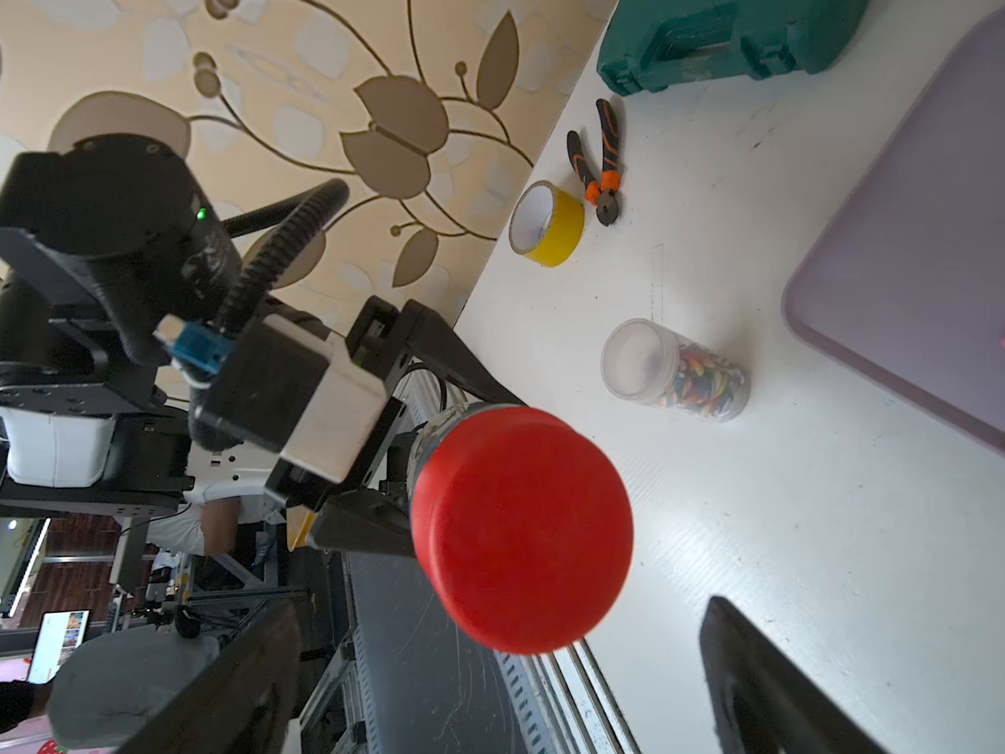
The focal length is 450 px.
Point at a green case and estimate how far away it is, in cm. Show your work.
Position in the image: (682, 34)
Endpoints: (603, 40), (848, 40)
Span in pixels = 848 - 603 = 245 px
Physical span ≈ 23.2 cm
Distance = focal length * physical span / span in pixels = 450 * 23.2 / 245 = 42.6 cm
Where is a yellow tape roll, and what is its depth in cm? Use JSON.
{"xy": [554, 205], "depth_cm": 52.8}
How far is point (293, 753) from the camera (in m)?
0.946
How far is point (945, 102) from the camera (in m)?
0.290
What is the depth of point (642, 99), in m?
0.508
